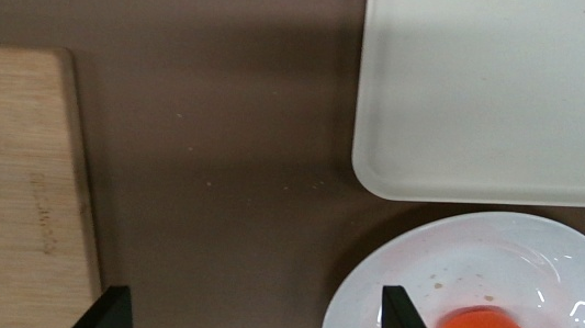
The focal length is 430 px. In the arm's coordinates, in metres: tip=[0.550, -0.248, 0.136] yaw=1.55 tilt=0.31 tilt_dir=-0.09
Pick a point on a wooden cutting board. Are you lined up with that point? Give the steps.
Wooden cutting board: at (13, 267)
Spot straight below the gripper: (273, 143)
Error right in the image ≈ -0.199 m
Error up in the image ≈ -0.092 m
Image right, in the arm's axes = (cos(yaw), sin(yaw)) = (cos(1.55), sin(1.55)) = (0.021, 1.000)
Image up, in the arm's axes = (-sin(yaw), cos(yaw)) = (-1.000, 0.021)
Move = error right * image right + error up * image up = -0.199 * (0.021, 1.000) + (-0.092) * (-1.000, 0.021) = (0.088, -0.201) m
Target = tip + move = (0.550, -0.248) + (0.088, -0.201) = (0.638, -0.449) m
Distance to move = sqrt(0.088^2 + (-0.201)^2) = 0.219 m
Lined up (within 0.02 m)? 0.219 >= 0.02, so no
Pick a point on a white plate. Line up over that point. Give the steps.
White plate: at (524, 263)
Spot straight below the gripper: (273, 143)
Error right in the image ≈ 0.189 m
Error up in the image ≈ -0.100 m
Image right, in the arm's axes = (cos(yaw), sin(yaw)) = (cos(1.55), sin(1.55)) = (0.021, 1.000)
Image up, in the arm's axes = (-sin(yaw), cos(yaw)) = (-1.000, 0.021)
Move = error right * image right + error up * image up = 0.189 * (0.021, 1.000) + (-0.100) * (-1.000, 0.021) = (0.104, 0.187) m
Target = tip + move = (0.550, -0.248) + (0.104, 0.187) = (0.654, -0.061) m
Distance to move = sqrt(0.104^2 + 0.187^2) = 0.214 m
Lined up before moving (within 0.02 m)? 0.214 >= 0.02, so no
